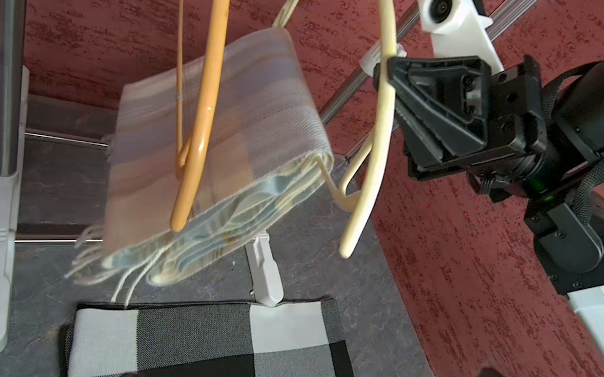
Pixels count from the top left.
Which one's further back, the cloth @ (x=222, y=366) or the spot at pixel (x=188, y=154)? the cloth @ (x=222, y=366)
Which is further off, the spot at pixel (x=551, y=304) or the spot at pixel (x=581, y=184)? the spot at pixel (x=551, y=304)
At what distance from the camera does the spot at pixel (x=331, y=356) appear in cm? 62.0 cm
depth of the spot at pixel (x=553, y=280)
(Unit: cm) 27.7 cm
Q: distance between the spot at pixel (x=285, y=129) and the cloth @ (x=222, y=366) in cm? 39.6 cm
